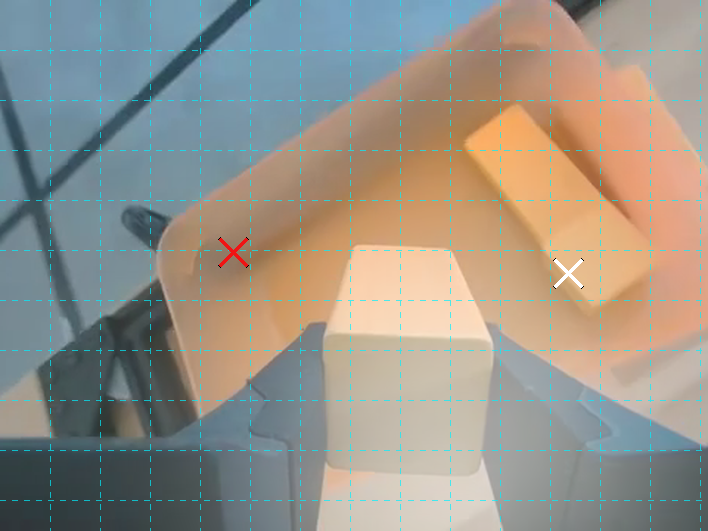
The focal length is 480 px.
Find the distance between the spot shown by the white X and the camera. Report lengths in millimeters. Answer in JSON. {"value_mm": 191}
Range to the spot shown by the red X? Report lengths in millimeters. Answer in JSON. {"value_mm": 251}
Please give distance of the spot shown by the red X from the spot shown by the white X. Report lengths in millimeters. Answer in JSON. {"value_mm": 161}
